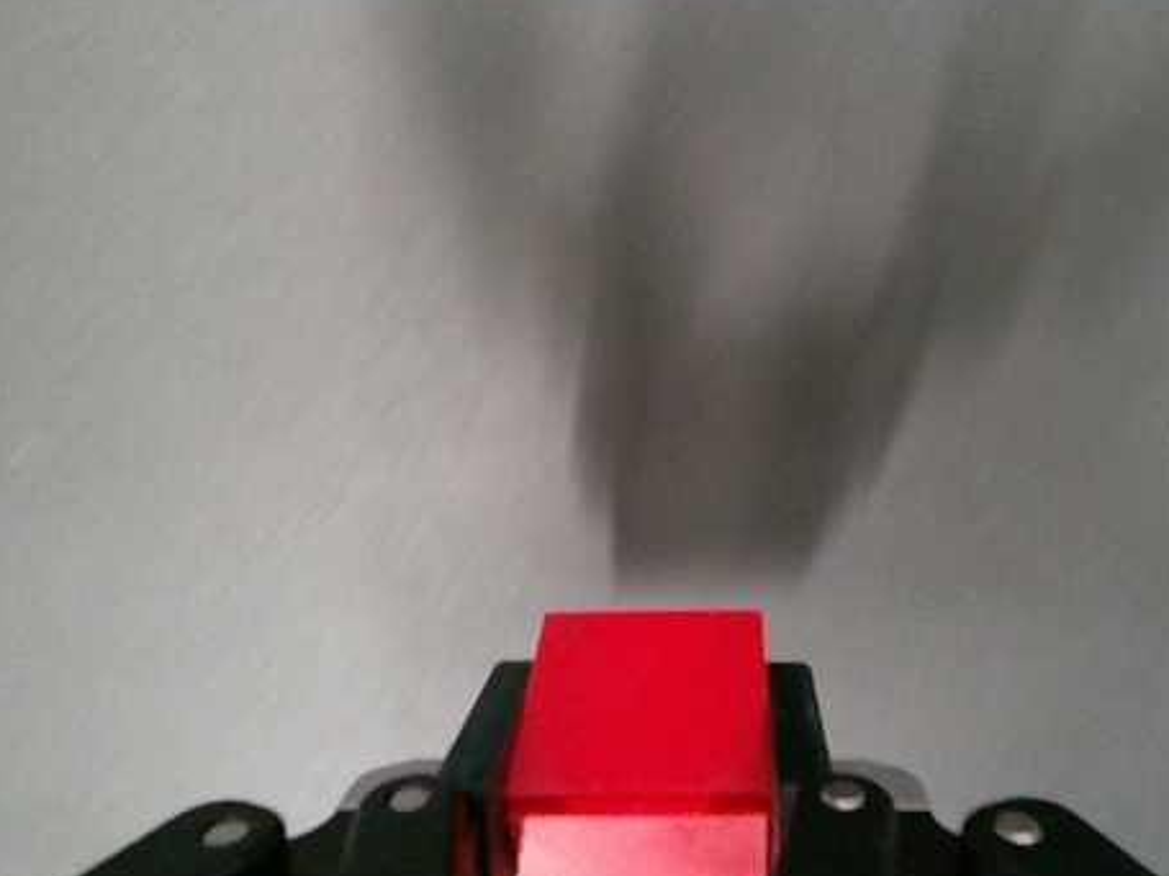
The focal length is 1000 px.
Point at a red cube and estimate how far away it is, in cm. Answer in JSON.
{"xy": [641, 779], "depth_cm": 12.9}
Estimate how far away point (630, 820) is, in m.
0.126
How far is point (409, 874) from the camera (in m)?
0.098
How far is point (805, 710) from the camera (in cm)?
14.1
